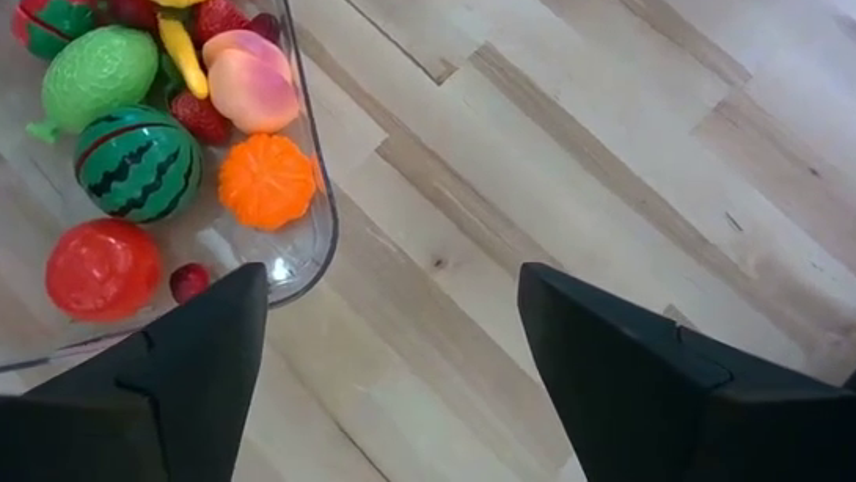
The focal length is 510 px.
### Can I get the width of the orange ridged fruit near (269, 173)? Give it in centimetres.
I'd estimate 5.0 cm.

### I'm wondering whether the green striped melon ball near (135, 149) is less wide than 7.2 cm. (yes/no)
yes

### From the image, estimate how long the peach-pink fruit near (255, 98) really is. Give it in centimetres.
Probably 5.1 cm.

